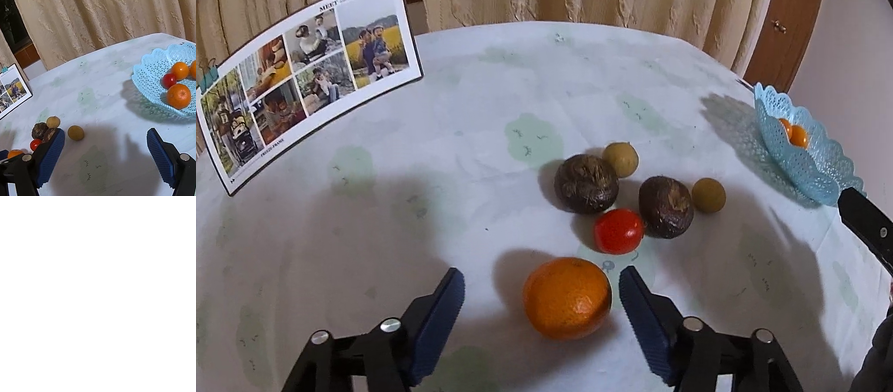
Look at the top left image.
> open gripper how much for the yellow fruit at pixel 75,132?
The width across the yellow fruit at pixel 75,132 works out to 29 millimeters.
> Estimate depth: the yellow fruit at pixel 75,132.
The range from the camera to the yellow fruit at pixel 75,132 is 210 millimeters.
